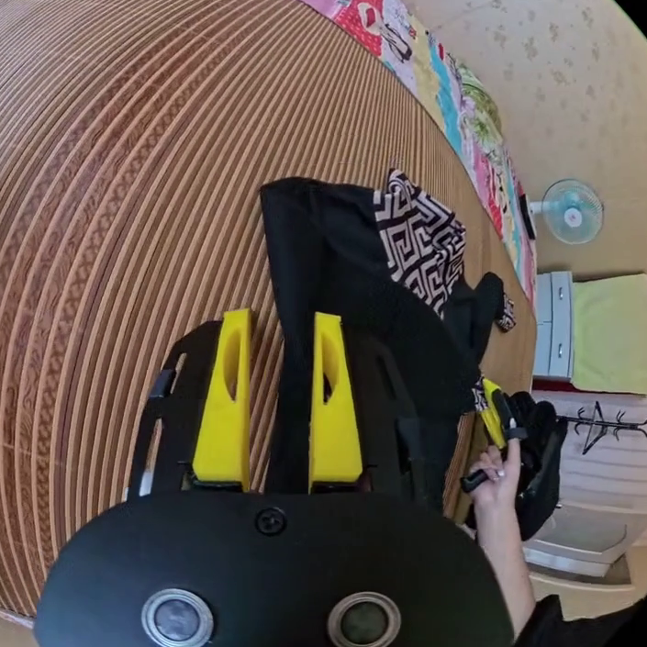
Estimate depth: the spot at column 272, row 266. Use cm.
20.2

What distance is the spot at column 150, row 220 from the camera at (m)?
0.141

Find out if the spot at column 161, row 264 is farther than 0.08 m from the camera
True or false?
true

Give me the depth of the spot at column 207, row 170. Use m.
0.165

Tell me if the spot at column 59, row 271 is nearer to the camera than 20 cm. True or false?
true

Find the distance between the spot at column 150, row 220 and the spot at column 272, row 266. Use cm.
9.9

